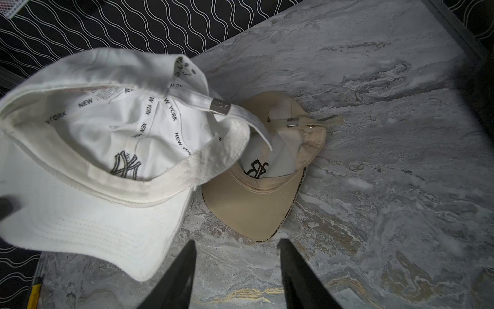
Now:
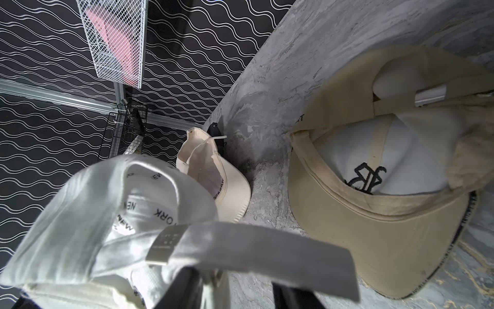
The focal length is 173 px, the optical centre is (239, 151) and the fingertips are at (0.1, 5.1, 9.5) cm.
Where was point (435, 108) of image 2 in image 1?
[293, 129]
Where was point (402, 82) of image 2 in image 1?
[281, 113]
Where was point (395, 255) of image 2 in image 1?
[268, 214]
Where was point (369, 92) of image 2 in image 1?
[266, 115]
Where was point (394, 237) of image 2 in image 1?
[269, 202]
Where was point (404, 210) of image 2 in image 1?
[275, 185]
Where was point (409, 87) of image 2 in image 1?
[284, 116]
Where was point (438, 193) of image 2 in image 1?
[291, 174]
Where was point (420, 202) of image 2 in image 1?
[283, 180]
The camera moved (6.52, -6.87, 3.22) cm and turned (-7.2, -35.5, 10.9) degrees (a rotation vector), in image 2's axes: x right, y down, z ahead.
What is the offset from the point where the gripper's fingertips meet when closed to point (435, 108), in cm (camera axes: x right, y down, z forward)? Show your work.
Match in image 1: (293, 129)
Lens distortion: small
Without the rotation = (293, 129) rotated by (7.2, 35.5, -10.9) degrees = (460, 55)
Disparity in y = 55 - 108 = -53 px
Pixels from centre = 55 - 151 = -96 px
Depth = (focal length * move down - pixels from centre * move ahead) / disparity = (173 * (-6.87) - (-96) * 3.22) / (-53) = (-1188.51 - (-309.12)) / (-53) = -879.39 / (-53) = 16.6 cm
Right of the camera: about 18.9 cm
Down from the camera: about -3.8 cm
Offset = (right, down, depth) - fingertips = (18.9, -3.8, 16.6) - (0.1, 5.1, 9.5) = (18.8, -8.9, 7.1) cm
Is that point where the fingertips would close? no
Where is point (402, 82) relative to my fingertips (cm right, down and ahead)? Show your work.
Match in image 1: (281, 113)
Lens distortion: small
Without the rotation = (281, 113) rotated by (7.2, 35.5, -10.9) degrees = (428, 39)
Disparity in y = 39 - 82 = -43 px
Pixels from centre = 39 - 151 = -112 px
Depth = (focal length * move down - pixels from centre * move ahead) / disparity = (173 * (-6.87) - (-112) * 3.22) / (-43) = (-1188.51 - (-360.64)) / (-43) = -827.87 / (-43) = 19.3 cm
Right of the camera: about 18.3 cm
Down from the camera: about -7.2 cm
Offset = (right, down, depth) - fingertips = (18.3, -7.2, 19.3) - (0.1, 5.1, 9.5) = (18.2, -12.3, 9.8) cm
Is that point where the fingertips would close? no
